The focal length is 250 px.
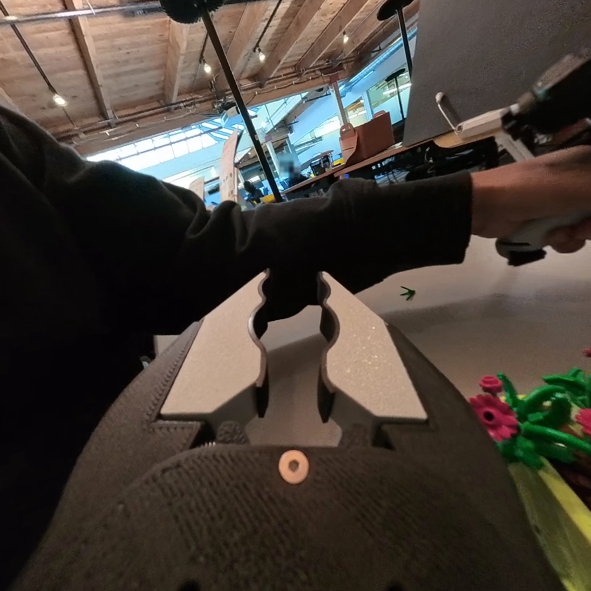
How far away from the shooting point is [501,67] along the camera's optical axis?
31.7 cm

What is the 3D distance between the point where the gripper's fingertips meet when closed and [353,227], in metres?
0.100

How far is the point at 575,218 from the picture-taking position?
0.616 ft

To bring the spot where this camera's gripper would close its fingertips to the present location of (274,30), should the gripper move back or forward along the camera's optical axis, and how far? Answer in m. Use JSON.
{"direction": "forward", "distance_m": 4.597}

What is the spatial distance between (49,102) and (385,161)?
18.018 ft

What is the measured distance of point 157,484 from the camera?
0.047 metres

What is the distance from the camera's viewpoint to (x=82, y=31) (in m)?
2.795

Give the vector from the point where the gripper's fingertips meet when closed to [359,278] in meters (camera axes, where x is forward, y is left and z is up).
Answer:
(0.093, -0.063, 0.002)

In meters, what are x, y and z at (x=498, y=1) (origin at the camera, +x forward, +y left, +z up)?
(0.313, -0.256, 0.372)

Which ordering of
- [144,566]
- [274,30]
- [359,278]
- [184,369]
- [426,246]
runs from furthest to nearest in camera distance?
[274,30] → [359,278] → [426,246] → [184,369] → [144,566]

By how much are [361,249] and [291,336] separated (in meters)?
0.149

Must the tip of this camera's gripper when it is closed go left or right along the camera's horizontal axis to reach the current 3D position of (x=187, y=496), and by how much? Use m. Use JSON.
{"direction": "left", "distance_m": 0.020}

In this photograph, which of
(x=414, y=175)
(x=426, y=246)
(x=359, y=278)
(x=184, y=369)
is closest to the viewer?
(x=184, y=369)

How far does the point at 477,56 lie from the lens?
34.2 cm

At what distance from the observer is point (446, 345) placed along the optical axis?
21.4 cm

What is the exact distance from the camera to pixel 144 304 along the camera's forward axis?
0.878 feet

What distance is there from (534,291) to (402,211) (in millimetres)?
145

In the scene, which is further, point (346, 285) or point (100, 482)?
point (346, 285)

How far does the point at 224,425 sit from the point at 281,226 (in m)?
0.205

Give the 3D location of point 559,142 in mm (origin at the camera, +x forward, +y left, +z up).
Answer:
(215, -228, 132)

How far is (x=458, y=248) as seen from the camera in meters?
0.217

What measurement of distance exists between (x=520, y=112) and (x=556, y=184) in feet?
0.190

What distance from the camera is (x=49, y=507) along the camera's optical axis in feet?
0.585

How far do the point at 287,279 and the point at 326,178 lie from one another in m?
2.641

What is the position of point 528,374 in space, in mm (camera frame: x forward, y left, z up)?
(167, -157, -53)

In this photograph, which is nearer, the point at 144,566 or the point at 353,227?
the point at 144,566

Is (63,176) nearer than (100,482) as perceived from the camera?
No
